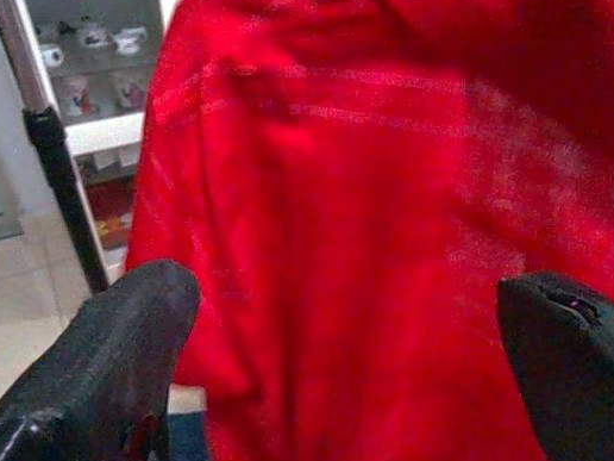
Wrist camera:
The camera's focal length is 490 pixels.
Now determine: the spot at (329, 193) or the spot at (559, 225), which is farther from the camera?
spot at (329, 193)
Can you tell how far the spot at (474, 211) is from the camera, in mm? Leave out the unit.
209
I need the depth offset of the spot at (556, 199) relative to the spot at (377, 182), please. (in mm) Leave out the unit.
-29
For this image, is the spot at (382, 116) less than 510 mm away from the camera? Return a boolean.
true
